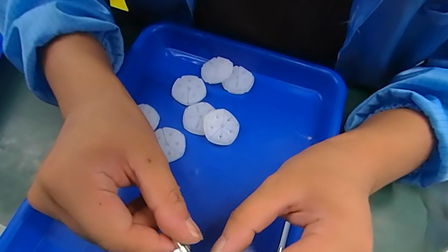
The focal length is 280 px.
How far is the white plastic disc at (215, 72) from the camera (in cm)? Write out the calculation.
Endpoints: (200, 70), (232, 70)
Actual size ≈ 3.8 cm
Apparent size = 232 − 200 = 32 px
Depth = focal length × actual size ÷ apparent size = 280 × 3.8 ÷ 32 = 33.2 cm
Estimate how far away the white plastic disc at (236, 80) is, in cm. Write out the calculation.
Endpoints: (247, 70), (230, 93)
Actual size ≈ 3.4 cm
Apparent size = √((247 − 230)² + (93 − 70)²) = 29 px
Depth = focal length × actual size ÷ apparent size = 280 × 3.4 ÷ 29 = 32.8 cm
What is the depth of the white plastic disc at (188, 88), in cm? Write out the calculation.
Endpoints: (171, 91), (206, 91)
Actual size ≈ 4.0 cm
Apparent size = 206 − 171 = 35 px
Depth = focal length × actual size ÷ apparent size = 280 × 4.0 ÷ 35 = 32.0 cm
